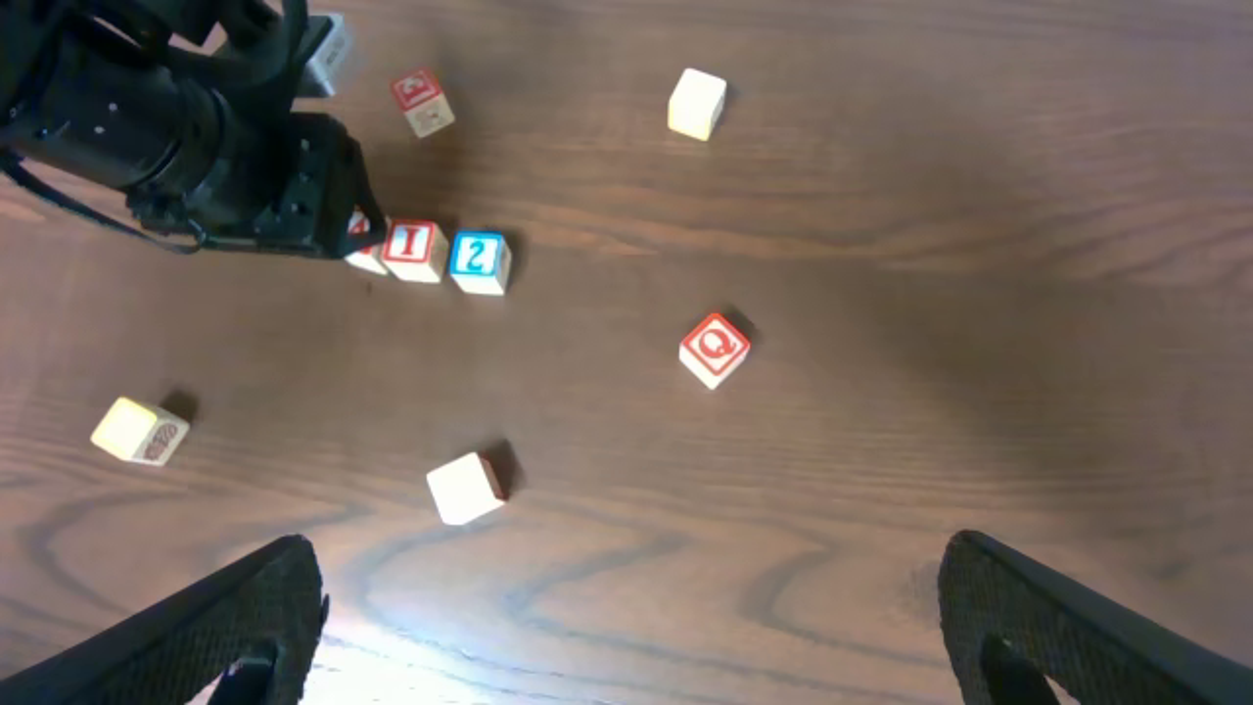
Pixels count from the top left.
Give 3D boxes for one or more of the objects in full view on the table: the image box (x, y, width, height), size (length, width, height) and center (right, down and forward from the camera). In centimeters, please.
white letter block: [679, 313, 71, 77], [3.3, 3.1, 3.1], [5.2, 0.1, 38.7] cm
white letter block: [90, 398, 100, 68], [3.5, 3.3, 3.2], [-29.8, 5.0, 39.0] cm
white letter block: [450, 231, 61, 65], [3.4, 3.3, 3.1], [-9.2, -5.6, 41.1] cm
white letter block: [670, 69, 56, 72], [3.4, 3.3, 3.3], [5.0, -16.6, 43.6] cm

